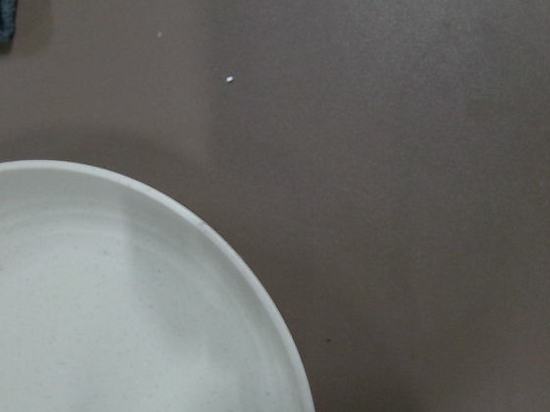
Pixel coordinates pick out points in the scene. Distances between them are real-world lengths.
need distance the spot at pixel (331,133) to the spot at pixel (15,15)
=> 5.5 in
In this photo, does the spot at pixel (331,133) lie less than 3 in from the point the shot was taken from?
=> no
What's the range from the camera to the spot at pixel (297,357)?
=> 6.3 in
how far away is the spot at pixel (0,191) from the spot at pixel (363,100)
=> 5.5 in
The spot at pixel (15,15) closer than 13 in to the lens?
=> yes
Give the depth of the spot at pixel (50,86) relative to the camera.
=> 7.6 in
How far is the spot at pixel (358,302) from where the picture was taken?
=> 6.9 in
